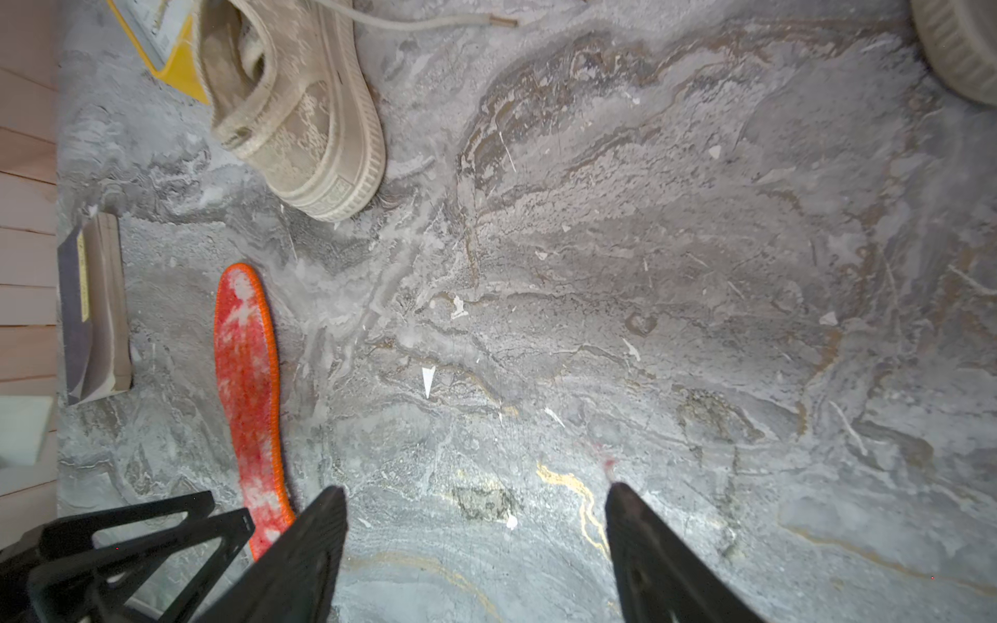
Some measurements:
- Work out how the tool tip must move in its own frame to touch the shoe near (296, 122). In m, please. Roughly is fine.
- left: 0.10 m, up: 0.09 m, forward: 0.16 m
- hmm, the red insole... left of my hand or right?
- left
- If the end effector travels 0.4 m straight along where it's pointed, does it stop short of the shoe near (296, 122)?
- no
